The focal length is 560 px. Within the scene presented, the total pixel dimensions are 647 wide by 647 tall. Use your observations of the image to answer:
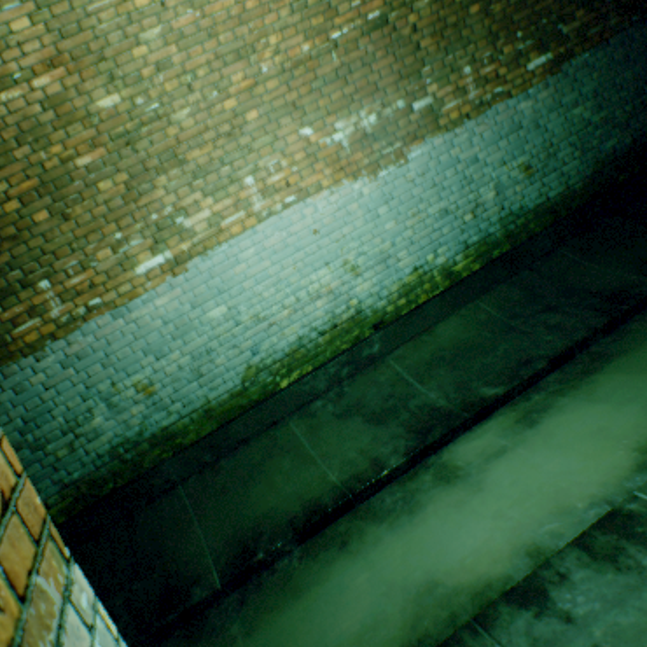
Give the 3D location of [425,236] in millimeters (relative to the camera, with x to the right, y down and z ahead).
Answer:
(1139, -990, 6367)

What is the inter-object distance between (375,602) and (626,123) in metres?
6.51

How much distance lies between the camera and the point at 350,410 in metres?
5.75

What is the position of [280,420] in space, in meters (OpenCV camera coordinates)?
(-0.46, 1.00, 5.84)

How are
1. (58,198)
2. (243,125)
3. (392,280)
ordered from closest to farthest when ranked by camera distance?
(58,198), (243,125), (392,280)

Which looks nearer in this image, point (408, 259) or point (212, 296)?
point (212, 296)

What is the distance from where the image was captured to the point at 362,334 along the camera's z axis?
6246 mm

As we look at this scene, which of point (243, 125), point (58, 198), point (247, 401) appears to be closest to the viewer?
point (58, 198)

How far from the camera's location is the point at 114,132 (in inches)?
189

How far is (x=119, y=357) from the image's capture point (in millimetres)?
5346

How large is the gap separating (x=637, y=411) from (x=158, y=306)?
4.17 meters

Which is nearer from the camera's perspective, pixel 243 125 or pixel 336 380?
pixel 243 125

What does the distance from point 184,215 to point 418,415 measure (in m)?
2.95

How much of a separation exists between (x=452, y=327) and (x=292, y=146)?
2.60m

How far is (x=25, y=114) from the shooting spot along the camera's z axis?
434cm

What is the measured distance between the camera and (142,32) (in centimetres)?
443

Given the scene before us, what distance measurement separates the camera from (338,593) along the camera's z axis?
399cm

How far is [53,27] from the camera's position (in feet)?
13.1

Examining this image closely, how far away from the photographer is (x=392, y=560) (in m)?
4.05

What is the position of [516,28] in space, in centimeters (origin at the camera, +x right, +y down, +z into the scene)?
(218, -336, 638)

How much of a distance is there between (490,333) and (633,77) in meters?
3.95

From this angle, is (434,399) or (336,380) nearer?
(434,399)

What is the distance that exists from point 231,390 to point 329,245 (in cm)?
185
